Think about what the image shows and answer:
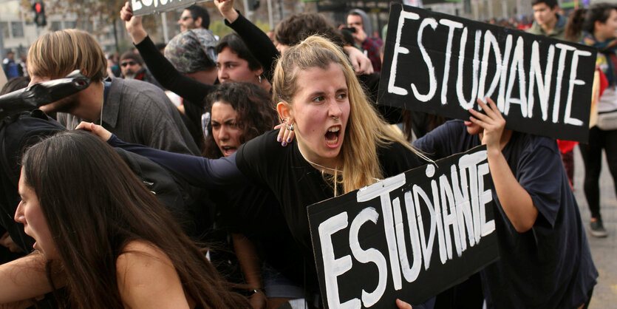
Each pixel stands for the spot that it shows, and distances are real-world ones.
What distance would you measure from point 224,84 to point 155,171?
3.07ft

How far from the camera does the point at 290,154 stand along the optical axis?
2297 millimetres

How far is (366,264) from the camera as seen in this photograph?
1.97 m

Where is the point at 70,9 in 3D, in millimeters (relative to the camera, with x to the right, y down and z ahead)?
(-11459, -6993, 27859)

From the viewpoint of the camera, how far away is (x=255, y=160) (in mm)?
2355

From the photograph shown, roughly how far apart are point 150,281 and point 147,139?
4.07 ft

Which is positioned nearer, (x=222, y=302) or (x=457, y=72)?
(x=222, y=302)

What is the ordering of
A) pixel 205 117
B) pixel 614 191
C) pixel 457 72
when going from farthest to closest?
pixel 614 191, pixel 205 117, pixel 457 72

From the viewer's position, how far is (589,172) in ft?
17.1

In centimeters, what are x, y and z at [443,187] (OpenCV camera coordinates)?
(52, 13, 223)

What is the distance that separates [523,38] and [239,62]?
5.53 feet

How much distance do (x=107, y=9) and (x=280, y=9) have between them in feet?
27.9

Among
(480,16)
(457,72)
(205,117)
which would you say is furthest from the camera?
(480,16)

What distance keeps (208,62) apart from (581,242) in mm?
2668

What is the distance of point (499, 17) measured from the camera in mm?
70938

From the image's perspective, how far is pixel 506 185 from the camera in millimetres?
2467

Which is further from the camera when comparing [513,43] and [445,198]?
[513,43]

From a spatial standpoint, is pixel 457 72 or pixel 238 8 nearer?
pixel 457 72

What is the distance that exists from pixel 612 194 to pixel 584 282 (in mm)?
4359

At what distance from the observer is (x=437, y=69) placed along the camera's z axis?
102 inches

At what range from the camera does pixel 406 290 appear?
2082 mm

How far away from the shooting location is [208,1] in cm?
265

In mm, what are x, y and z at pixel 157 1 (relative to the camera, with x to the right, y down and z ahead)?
(-791, -800, 3020)
